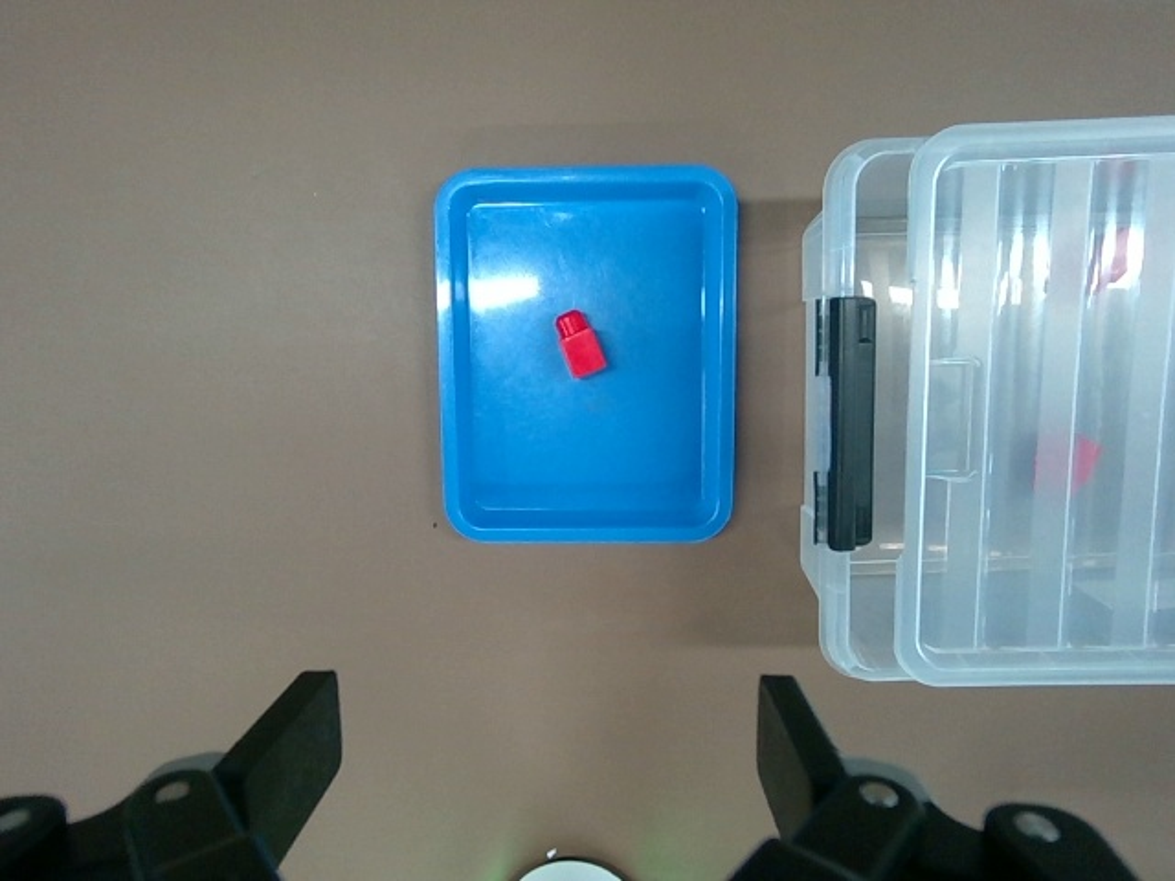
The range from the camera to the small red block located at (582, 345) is 62.9 centimetres.
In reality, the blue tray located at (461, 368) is 26.5 centimetres wide.
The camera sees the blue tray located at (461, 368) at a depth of 65.2 centimetres.
